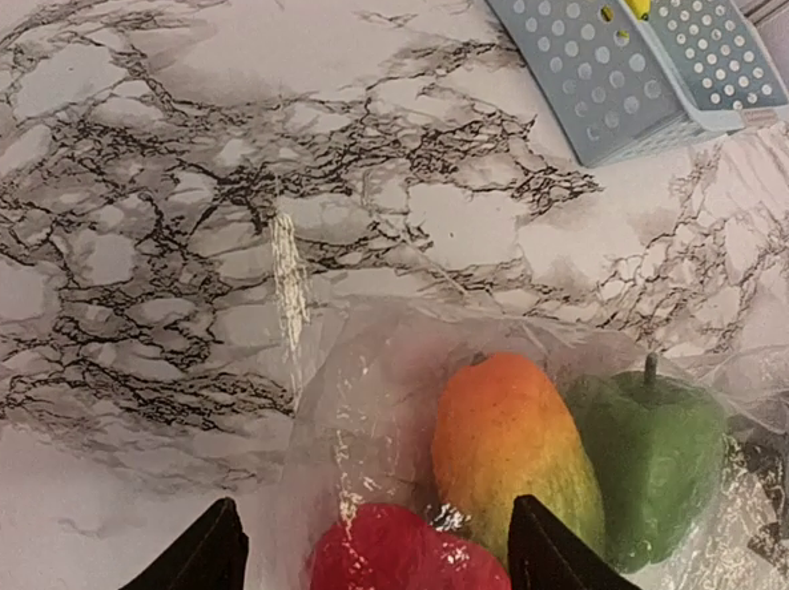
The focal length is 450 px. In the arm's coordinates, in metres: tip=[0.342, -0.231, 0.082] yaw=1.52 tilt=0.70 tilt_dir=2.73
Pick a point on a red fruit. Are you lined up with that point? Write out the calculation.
Red fruit: at (382, 556)
Spot straight below the gripper: (321, 467)
Offset right in the image ≈ 0.009 m
Offset up in the image ≈ -0.020 m
Image right, in the arm's axes = (cos(yaw), sin(yaw)) = (cos(1.52), sin(1.52)) = (0.051, 0.999)
Image up, in the arm's axes = (-sin(yaw), cos(yaw)) = (-0.999, 0.051)
Move = offset right × image right + offset up × image up = 0.009 × (0.051, 0.999) + (-0.020) × (-0.999, 0.051) = (0.020, 0.008) m
Goal = tip + move = (0.342, -0.231) + (0.020, 0.008) = (0.362, -0.223) m
Length of the move = √(0.020² + 0.008²) = 0.022 m
Lined up (within 0.02 m)? 0.022 ≥ 0.02, so no
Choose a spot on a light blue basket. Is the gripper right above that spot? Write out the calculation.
Light blue basket: at (633, 88)
Spot straight below the gripper: (321, 467)
Offset right in the image ≈ 0.134 m
Offset up in the image ≈ 0.161 m
Image right, in the arm's axes = (cos(yaw), sin(yaw)) = (cos(1.52), sin(1.52)) = (0.051, 0.999)
Image up, in the arm's axes = (-sin(yaw), cos(yaw)) = (-0.999, 0.051)
Move = offset right × image right + offset up × image up = 0.134 × (0.051, 0.999) + 0.161 × (-0.999, 0.051) = (-0.154, 0.142) m
Goal = tip + move = (0.342, -0.231) + (-0.154, 0.142) = (0.188, -0.089) m
Length of the move = √((-0.154)² + 0.142²) = 0.209 m
Lined up (within 0.02 m)? 0.209 ≥ 0.02, so no
